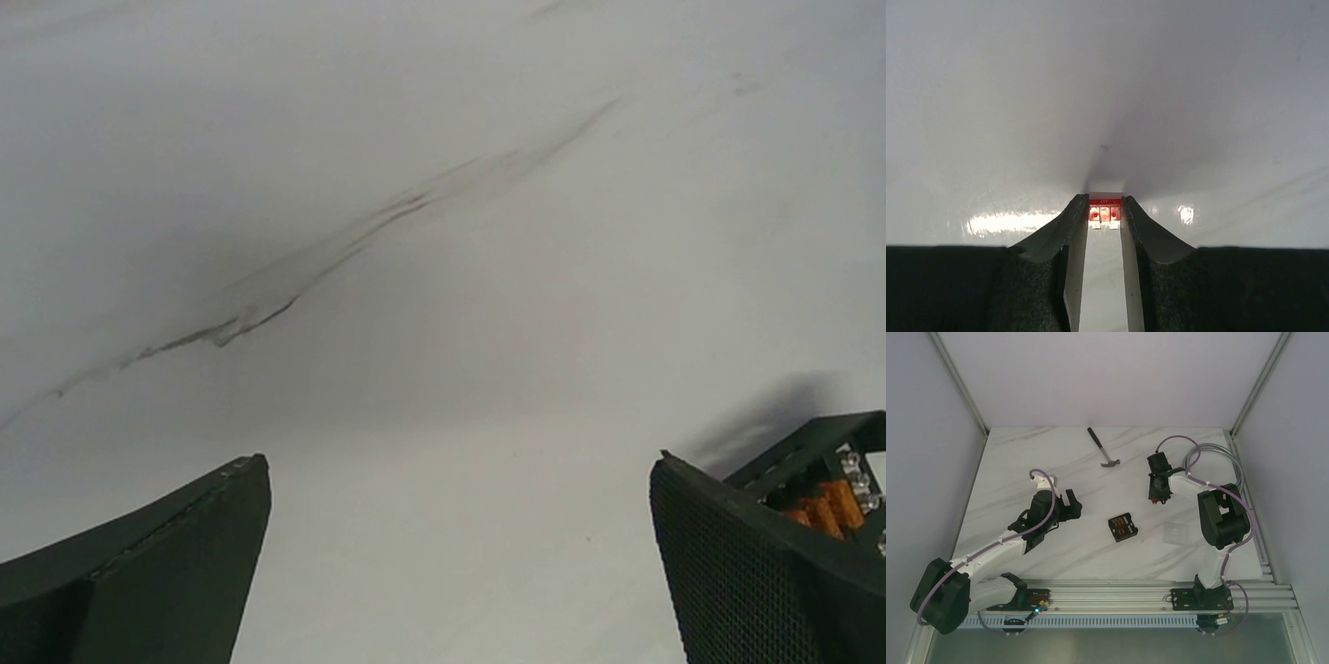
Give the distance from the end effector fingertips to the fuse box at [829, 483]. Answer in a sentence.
The gap is 7.6 inches.
